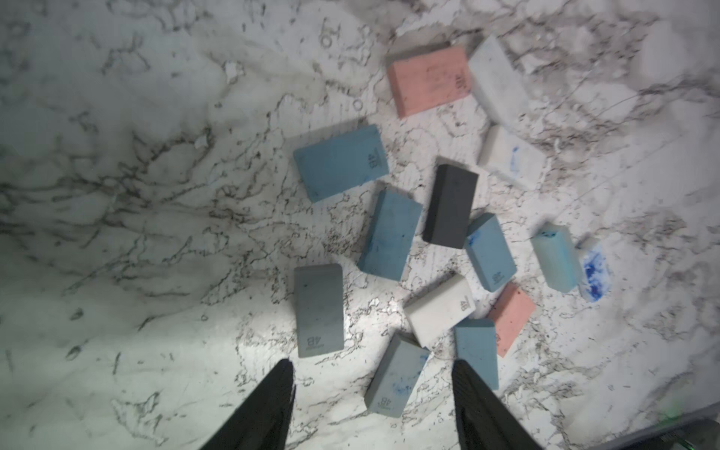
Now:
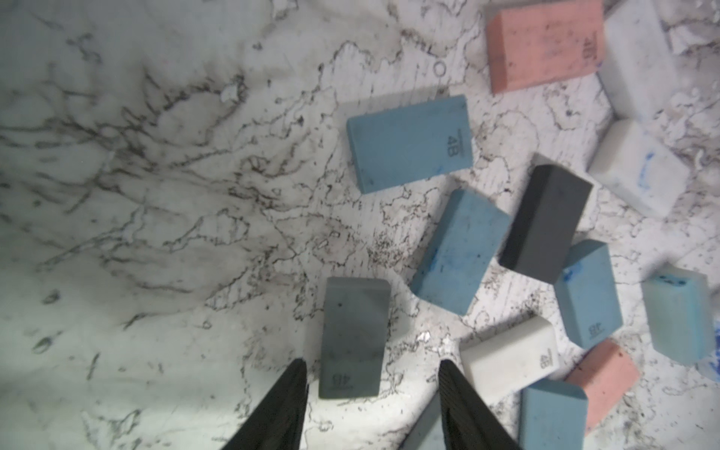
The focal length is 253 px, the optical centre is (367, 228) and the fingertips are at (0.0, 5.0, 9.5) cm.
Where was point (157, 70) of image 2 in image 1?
[142, 131]
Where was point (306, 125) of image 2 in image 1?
[263, 157]
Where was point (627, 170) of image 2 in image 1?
[501, 161]
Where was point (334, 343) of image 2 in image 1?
[305, 315]
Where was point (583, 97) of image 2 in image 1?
[466, 111]
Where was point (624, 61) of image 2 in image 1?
[486, 86]
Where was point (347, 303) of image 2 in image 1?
[311, 284]
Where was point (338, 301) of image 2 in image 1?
[304, 283]
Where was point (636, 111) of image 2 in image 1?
[501, 119]
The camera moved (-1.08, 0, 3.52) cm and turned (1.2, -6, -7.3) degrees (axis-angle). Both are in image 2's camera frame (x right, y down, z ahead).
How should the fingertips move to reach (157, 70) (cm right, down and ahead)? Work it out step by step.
Same point in image 1: (142, 131)
Lens distortion: small
Without the rotation = (142, 131) rotated by (-1.2, 6, 7.3) degrees = (199, 121)
Shift in y = 121 - 70 = 51 px
Pixels from centre = 121 - 228 = -107 px
Depth = (focal length × move down - pixels from centre × move ahead) / shift = (253 × 0 - (-107) × 3.52) / 51 = (0 - (-376.64)) / 51 = 376.64 / 51 = 7.4 cm
Right of the camera ≈ -6.2 cm
Down from the camera ≈ -4.4 cm
Offset = (right, down, depth) - fingertips = (-6.2, -4.4, 7.4) - (0.0, 5.0, 9.5) = (-6.2, -9.4, -2.1) cm
Is that point where the fingertips would close? no
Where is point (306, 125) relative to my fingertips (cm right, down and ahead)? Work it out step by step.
Same point in image 1: (263, 157)
Lens distortion: small
Without the rotation = (263, 157) rotated by (-1.2, 6, 7.3) degrees = (302, 155)
Shift in y = 155 - 125 = 30 px
Pixels from centre = 155 - 228 = -73 px
Depth = (focal length × move down - pixels from centre × move ahead) / shift = (253 × 0 - (-73) × 3.52) / 30 = (0 - (-256.96)) / 30 = 256.96 / 30 = 8.6 cm
Right of the camera ≈ -2.1 cm
Down from the camera ≈ -3.3 cm
Offset = (right, down, depth) - fingertips = (-2.1, -3.3, 8.6) - (0.0, 5.0, 9.5) = (-2.1, -8.3, -0.9) cm
Is that point where the fingertips would close? no
